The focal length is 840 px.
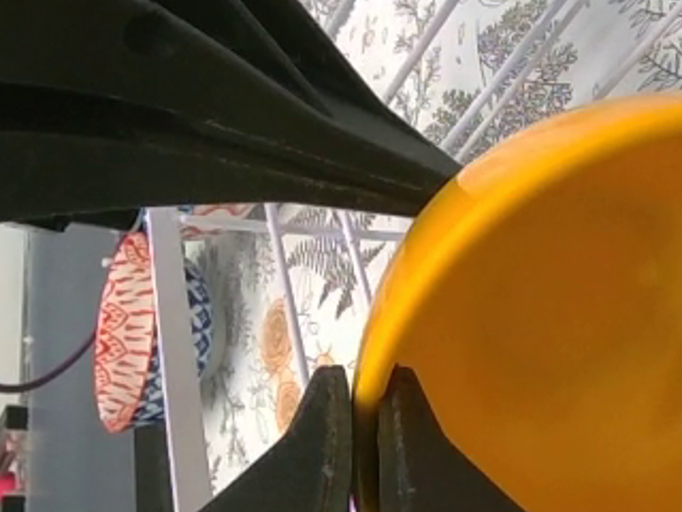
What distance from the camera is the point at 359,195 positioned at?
0.595 feet

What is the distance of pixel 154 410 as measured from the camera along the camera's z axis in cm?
46.4

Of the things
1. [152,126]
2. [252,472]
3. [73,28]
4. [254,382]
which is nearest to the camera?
[252,472]

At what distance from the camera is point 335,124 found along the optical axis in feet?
0.565

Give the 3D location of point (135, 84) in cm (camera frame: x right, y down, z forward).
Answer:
(-3.7, -3.1, 15.3)

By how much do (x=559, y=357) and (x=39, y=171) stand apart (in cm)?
11.0

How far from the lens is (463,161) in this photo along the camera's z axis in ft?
1.070

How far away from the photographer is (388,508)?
0.285 feet

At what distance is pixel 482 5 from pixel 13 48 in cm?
23.3

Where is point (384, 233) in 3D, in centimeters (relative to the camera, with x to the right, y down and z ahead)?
(1.9, -0.9, 36.1)

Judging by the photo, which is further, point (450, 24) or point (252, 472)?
point (450, 24)

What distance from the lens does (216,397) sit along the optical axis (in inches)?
19.87

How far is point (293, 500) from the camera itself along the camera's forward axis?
0.086 m

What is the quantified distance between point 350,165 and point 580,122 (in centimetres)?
6.1

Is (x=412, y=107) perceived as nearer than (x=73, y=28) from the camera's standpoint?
No

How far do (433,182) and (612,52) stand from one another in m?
0.117

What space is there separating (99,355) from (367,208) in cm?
39.5

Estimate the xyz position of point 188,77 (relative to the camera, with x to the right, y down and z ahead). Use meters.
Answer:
(-0.028, -0.033, 0.157)

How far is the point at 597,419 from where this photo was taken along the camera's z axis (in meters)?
0.179

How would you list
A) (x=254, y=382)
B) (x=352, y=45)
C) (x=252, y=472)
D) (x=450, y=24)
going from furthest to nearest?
(x=254, y=382), (x=352, y=45), (x=450, y=24), (x=252, y=472)

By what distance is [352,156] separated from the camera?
6.91 inches
